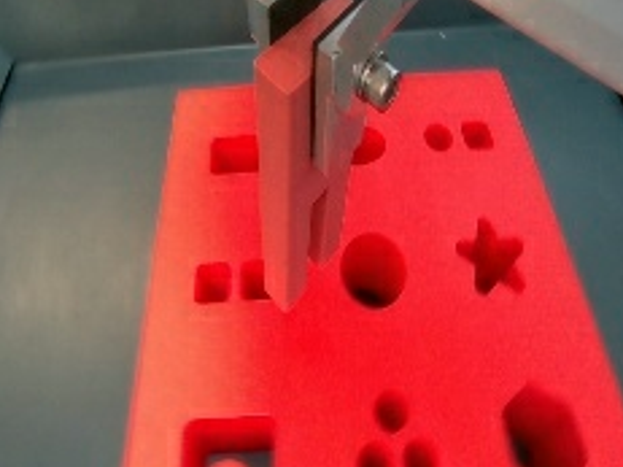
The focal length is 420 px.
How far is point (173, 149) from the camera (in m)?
0.272
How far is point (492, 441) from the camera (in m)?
0.187
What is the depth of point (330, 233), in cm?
18.6
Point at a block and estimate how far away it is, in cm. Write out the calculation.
Position in the image: (443, 384)
Edges: (146, 313), (589, 313)
Apparent size = 589 - 146 = 443 px
Actual size: about 22.7 cm
Distance = focal length * actual size / apparent size = 420 * 22.7 / 443 = 21.5 cm
